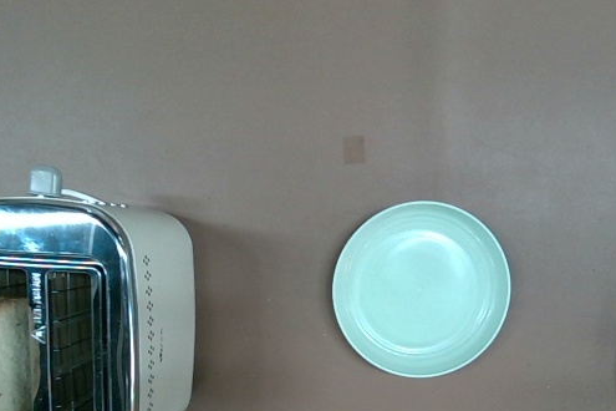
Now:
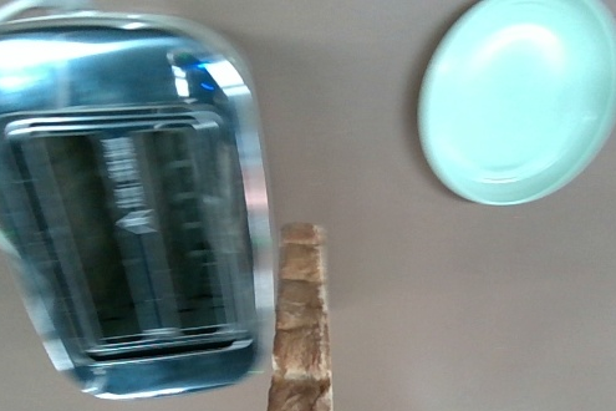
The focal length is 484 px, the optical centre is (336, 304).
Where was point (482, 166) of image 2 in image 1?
[393, 341]
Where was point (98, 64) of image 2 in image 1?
[32, 225]
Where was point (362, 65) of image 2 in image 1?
[290, 250]
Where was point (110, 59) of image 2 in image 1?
[40, 223]
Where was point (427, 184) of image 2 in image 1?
[345, 352]
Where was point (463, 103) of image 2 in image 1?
[373, 287]
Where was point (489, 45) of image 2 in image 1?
[394, 244]
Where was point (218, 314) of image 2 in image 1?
out of view
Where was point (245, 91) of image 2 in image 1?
[130, 253]
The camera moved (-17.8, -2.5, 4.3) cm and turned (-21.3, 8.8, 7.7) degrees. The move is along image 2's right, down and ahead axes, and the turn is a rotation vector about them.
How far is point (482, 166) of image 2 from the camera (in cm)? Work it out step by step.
Match in image 1: (393, 341)
Lens distortion: small
With the camera's turn undone = (393, 341) rotated by (21.3, -8.8, -7.7) degrees = (311, 154)
Disparity in x = 311 - 482 = -171 px
Pixels from centre = 311 - 336 = -25 px
Depth = (focal length × move right - pixels from centre × move ahead) / disparity = (484 × (-17.8) - (-25) × 4.3) / (-171) = (-8615.2 - (-107.5)) / (-171) = -8507.7 / (-171) = 49.8 cm
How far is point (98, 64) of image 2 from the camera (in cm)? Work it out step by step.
Match in image 1: (32, 225)
Lens distortion: small
With the camera's turn undone = (32, 225) rotated by (21.3, -8.8, -7.7) degrees = (-163, 55)
Disparity in x = -163 - 98 = -261 px
Pixels from centre = -163 - 336 = -499 px
Depth = (focal length × move right - pixels from centre × move ahead) / disparity = (484 × (-17.8) - (-499) × 4.3) / (-261) = (-8615.2 - (-2145.7)) / (-261) = -6469.5 / (-261) = 24.8 cm
